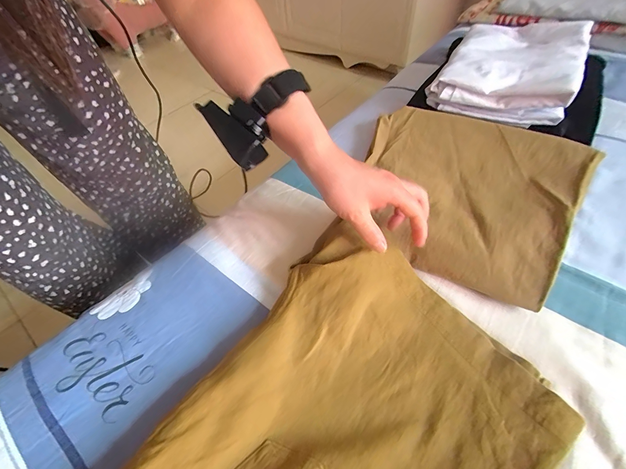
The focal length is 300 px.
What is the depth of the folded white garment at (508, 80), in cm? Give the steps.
Endpoints: (426, 88), (580, 87)
Actual span ≈ 27.1 cm
Apparent span = sqrt((580 - 426)^2 + (88 - 87)^2) = 154 px
Depth = focal length * actual span / apparent span = 300 * 27.1 / 154 = 52.8 cm
